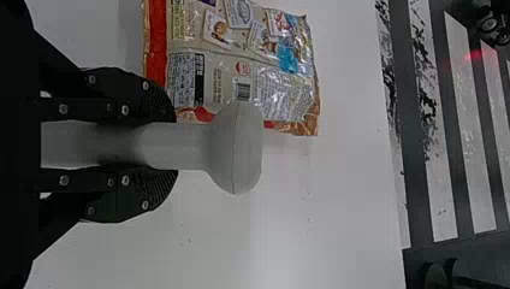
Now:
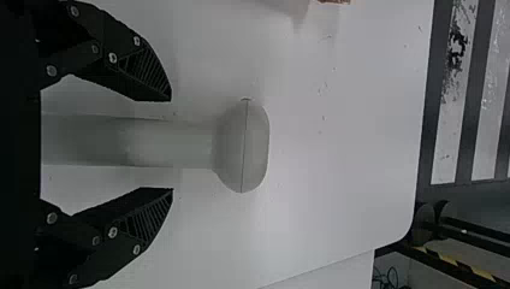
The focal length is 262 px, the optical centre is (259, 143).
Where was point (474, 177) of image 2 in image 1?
[477, 230]
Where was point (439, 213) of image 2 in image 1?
[450, 273]
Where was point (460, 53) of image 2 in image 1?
[432, 114]
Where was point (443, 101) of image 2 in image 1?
[427, 158]
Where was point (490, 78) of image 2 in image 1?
[465, 133]
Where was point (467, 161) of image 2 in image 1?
[465, 214]
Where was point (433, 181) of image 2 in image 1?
[436, 238]
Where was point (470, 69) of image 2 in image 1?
[445, 126]
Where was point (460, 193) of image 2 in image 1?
[467, 248]
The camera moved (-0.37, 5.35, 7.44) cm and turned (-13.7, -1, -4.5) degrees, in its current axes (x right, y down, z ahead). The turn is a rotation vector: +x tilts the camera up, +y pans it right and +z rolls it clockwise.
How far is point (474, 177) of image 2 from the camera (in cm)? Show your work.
In image 1: (477, 230)
Lens distortion: small
With the camera's turn undone = (477, 230) rotated by (13.7, 1, 4.5) degrees = (468, 181)
Shift in x = 468 − 474 = -6 px, too small to triangulate
Estimated depth ≈ 241.1 cm
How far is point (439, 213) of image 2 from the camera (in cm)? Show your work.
In image 1: (450, 273)
Lens distortion: small
With the camera's turn undone = (450, 273) rotated by (13.7, 1, 4.5) degrees = (432, 216)
Shift in x = 432 − 439 = -7 px, too small to triangulate
Estimated depth ≈ 207.7 cm
